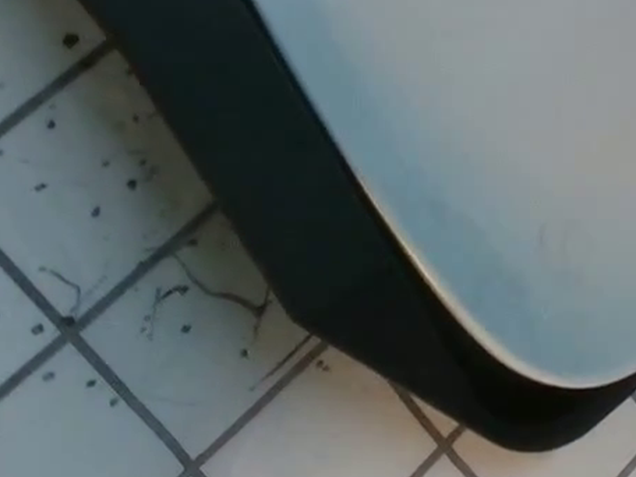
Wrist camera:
<question>Say the depth of point 241,472. In cm, please.</question>
<answer>Roughly 28.1 cm.</answer>
<question>Give me the depth of point 215,23. In cm, please.</question>
<answer>Approximately 25.0 cm.</answer>
<question>In the actual world, point 200,317 is how far from point 215,23, in cm?</question>
<answer>Looks like 6.6 cm.</answer>
<question>What is the depth value of point 258,7, in cm?</question>
<answer>Its depth is about 27.4 cm.</answer>
<question>What's the distance from my viewpoint to point 294,161, in cm?</question>
<answer>I'd estimate 25.5 cm.</answer>
<question>From where this photo was taken, how far away is point 200,317, in cm?</question>
<answer>Depth: 27.9 cm.</answer>
